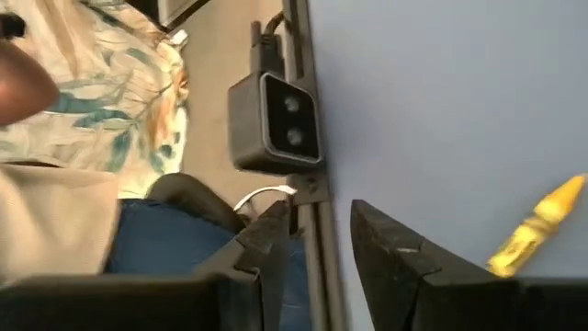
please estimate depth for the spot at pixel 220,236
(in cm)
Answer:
Close to 46.7 cm.
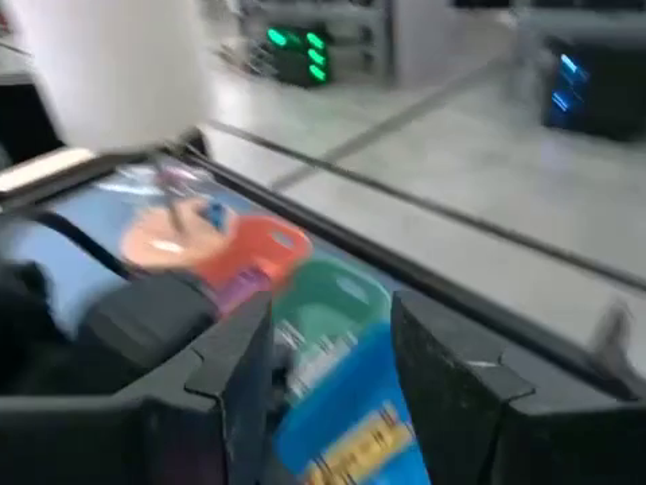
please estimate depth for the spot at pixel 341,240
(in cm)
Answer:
Close to 50.5 cm.
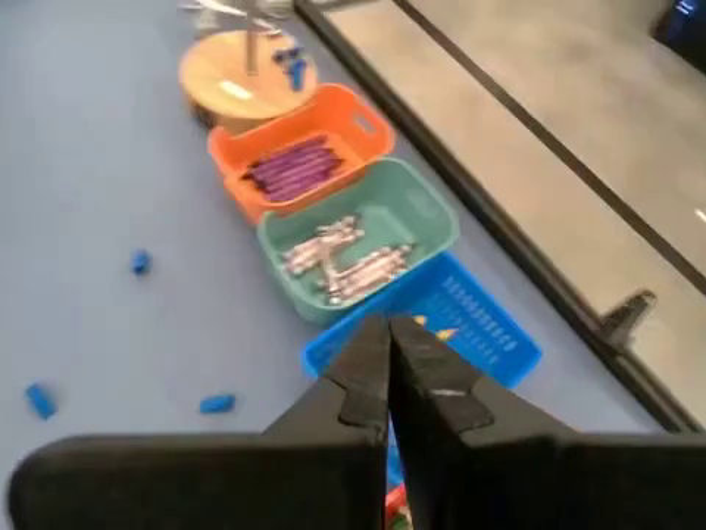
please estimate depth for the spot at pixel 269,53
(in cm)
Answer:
Close to 51.1 cm.
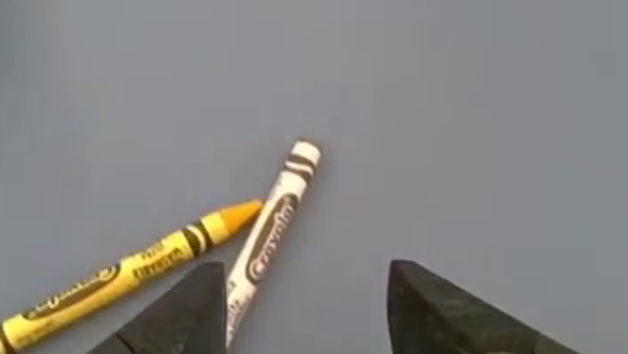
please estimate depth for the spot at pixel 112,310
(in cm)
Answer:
Close to 15.6 cm.
